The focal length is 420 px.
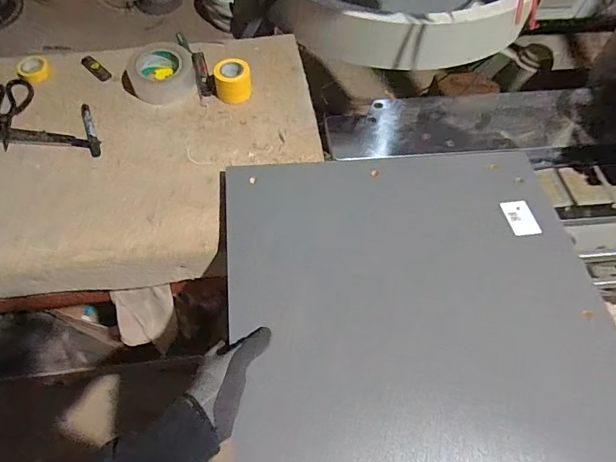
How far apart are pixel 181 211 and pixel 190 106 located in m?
0.231

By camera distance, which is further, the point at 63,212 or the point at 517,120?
the point at 517,120

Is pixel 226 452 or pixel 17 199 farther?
pixel 17 199

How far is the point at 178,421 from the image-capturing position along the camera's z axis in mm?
428

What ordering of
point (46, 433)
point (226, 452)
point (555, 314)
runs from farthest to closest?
point (46, 433) > point (555, 314) > point (226, 452)

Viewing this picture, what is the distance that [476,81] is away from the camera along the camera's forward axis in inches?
41.40

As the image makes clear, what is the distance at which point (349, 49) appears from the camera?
3.367ft

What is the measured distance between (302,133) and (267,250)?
0.790ft

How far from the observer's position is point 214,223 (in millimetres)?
649

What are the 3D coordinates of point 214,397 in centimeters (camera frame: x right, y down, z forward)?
(-10.1, 18.0, 45.1)

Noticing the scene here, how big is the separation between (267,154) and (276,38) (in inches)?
12.07

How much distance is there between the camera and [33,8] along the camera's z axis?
2.135 meters

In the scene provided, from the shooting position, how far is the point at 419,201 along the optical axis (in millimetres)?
695

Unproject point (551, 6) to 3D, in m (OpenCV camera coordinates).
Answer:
(1.170, -1.083, 2.141)

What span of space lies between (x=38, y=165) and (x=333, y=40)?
0.684 meters

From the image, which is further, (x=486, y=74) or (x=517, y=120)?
(x=486, y=74)

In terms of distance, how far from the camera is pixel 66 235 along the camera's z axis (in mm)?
626

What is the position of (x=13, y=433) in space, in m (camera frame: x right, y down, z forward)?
(-0.956, 0.657, 1.301)

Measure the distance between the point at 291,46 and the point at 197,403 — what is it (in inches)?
27.82

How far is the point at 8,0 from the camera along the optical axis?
6.855 ft

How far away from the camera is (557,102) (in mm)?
803

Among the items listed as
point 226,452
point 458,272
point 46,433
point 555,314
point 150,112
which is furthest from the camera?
point 46,433

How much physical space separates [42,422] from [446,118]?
1.464 metres
